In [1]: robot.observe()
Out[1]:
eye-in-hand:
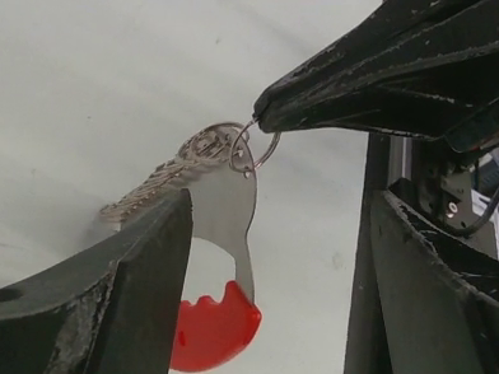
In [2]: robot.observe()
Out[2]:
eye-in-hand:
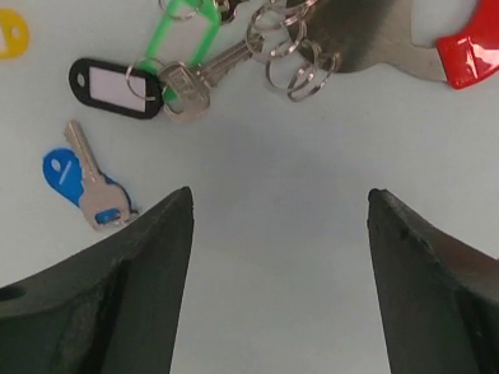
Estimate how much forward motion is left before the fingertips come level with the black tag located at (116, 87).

approx. 70 millimeters

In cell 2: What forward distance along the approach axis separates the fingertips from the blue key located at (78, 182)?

approx. 51 millimeters

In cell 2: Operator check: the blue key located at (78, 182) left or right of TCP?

left

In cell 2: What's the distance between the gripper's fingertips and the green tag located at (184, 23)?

approx. 91 millimeters

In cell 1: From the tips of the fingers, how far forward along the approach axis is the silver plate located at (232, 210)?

approx. 18 millimeters

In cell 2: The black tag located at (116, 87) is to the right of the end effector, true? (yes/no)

no

